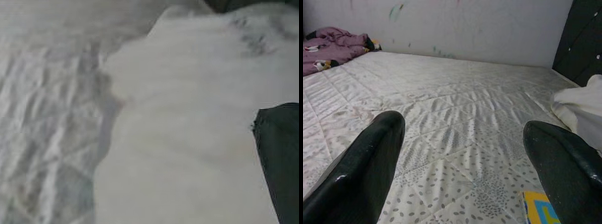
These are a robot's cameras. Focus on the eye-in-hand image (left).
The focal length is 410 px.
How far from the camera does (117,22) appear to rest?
1073 mm

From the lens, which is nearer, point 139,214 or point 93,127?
point 139,214

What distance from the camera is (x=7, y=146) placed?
0.543 meters

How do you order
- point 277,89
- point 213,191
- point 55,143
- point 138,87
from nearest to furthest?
1. point 213,191
2. point 277,89
3. point 138,87
4. point 55,143

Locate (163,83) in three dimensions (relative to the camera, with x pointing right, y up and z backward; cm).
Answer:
(1.3, 2.9, -41.8)

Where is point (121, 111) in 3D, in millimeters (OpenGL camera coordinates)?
(-29, 0, -414)

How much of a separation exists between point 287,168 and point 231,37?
0.375 m

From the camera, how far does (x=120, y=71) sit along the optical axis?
1.720 ft

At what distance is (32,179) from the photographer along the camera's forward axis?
49.0 centimetres

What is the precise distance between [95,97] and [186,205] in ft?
1.453

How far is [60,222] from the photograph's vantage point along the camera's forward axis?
43.1cm

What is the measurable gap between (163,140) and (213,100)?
0.185 ft

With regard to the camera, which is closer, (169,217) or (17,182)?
(169,217)

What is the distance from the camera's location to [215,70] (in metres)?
0.401

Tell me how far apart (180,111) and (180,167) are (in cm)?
6.9

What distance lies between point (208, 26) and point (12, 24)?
2.311 feet

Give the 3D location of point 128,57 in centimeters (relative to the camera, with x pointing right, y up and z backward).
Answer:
(-2.8, 7.2, -54.8)

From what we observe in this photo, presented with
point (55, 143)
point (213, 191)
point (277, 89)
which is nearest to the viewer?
point (213, 191)

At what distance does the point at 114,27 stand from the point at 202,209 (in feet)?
2.710

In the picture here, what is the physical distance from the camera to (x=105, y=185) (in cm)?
34.6

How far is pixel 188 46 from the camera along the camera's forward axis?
46.9cm

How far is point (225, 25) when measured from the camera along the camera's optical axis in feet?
1.621
